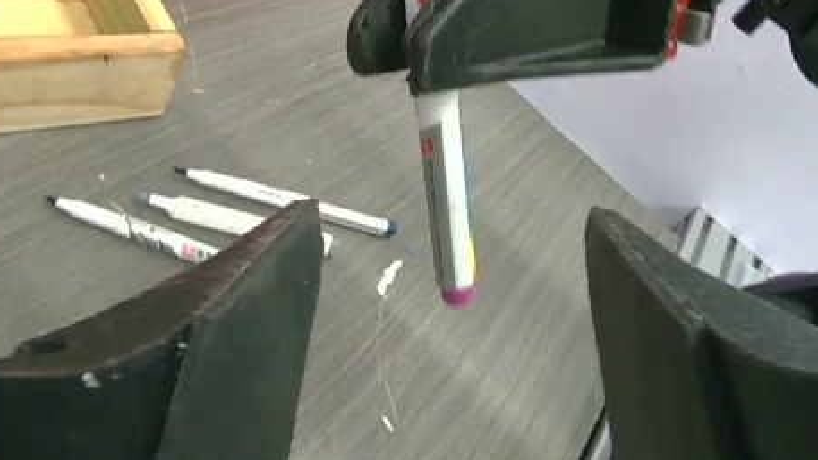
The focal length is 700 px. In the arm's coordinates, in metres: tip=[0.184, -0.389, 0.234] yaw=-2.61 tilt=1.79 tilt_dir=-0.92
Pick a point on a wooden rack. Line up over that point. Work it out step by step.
Wooden rack: pixel (33, 85)
Where the gripper would land: below the picture
Gap right in the picture ~ -0.140 m
Gap up in the picture ~ 0.176 m
Picture right, in the arm's axes = (cos(yaw), sin(yaw)) = (cos(-2.61), sin(-2.61)) = (-0.862, -0.507)
Picture up, in the arm's axes = (-sin(yaw), cos(yaw)) = (0.507, -0.862)
Move = gap right * picture right + gap up * picture up = -0.140 * (-0.862, -0.507) + 0.176 * (0.507, -0.862) = (0.210, -0.081) m
Target = tip + move = (0.184, -0.389) + (0.210, -0.081) = (0.394, -0.470) m
Length of the move = sqrt(0.210**2 + (-0.081)**2) = 0.225 m
Lined up already (within 0.02 m)? 0.225 >= 0.02, so no
